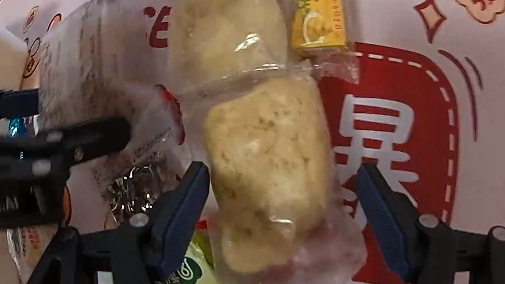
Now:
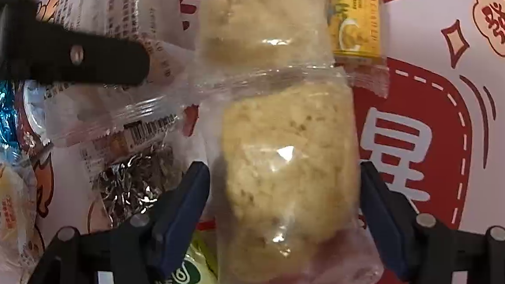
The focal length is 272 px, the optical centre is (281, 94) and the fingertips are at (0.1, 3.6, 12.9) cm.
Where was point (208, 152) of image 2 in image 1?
[193, 156]
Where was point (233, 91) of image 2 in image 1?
[209, 96]
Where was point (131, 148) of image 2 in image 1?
[134, 162]
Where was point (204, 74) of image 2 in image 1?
[178, 85]
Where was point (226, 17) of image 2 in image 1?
[190, 32]
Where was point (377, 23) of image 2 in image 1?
[339, 12]
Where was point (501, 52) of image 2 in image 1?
[482, 19]
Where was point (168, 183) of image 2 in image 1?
[165, 187]
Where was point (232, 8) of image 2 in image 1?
[196, 21]
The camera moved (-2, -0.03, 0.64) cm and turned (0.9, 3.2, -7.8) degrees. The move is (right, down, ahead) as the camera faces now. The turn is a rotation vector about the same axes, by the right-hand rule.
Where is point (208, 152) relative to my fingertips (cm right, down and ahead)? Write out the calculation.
Match in image 1: (193, 156)
Lens distortion: small
Without the rotation = (193, 156) rotated by (-0.9, -3.2, 7.8) degrees = (167, 148)
Parallax in x = 167 - 208 = -41 px
Pixels from centre = 167 - 281 = -114 px
Depth = (focal length * move right - pixels from centre * move ahead) / parallax = (272 * (-2) - (-114) * 0.64) / (-41) = (-544 - (-72.96)) / (-41) = -471.04 / (-41) = 11.5 cm
Right of the camera ~ -3.2 cm
Down from the camera ~ 2.6 cm
From the fingertips = (right, down, depth) - fingertips = (-3.2, 2.6, 11.5) - (0.1, 3.6, 12.9) = (-3.3, -1.0, -1.4) cm
Between the fingers? maybe
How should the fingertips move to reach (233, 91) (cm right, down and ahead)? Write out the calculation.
Match in image 1: (209, 96)
Lens distortion: small
Without the rotation = (209, 96) rotated by (-0.9, -3.2, 7.8) degrees = (193, 89)
Parallax in x = 193 - 233 = -40 px
Pixels from centre = 193 - 281 = -88 px
Depth = (focal length * move right - pixels from centre * move ahead) / parallax = (272 * (-2) - (-88) * 0.64) / (-40) = (-544 - (-56.32)) / (-40) = -487.68 / (-40) = 12.2 cm
Right of the camera = (x - centre x) * depth / focal length = (233 - 281) * 12.2 / 272 = -2.2 cm
Down from the camera = (y - centre y) * depth / focal length = (91 - 94) * 12.2 / 272 = -0.1 cm
From the fingertips = (right, down, depth) - fingertips = (-2.2, -0.1, 12.2) - (0.1, 3.6, 12.9) = (-2.3, -3.7, -0.7) cm
Between the fingers? no
